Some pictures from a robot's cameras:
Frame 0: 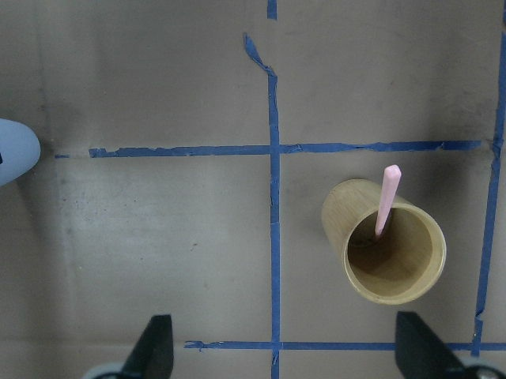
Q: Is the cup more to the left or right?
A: right
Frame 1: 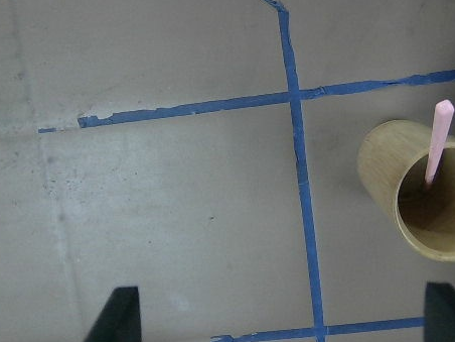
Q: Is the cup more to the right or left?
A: right
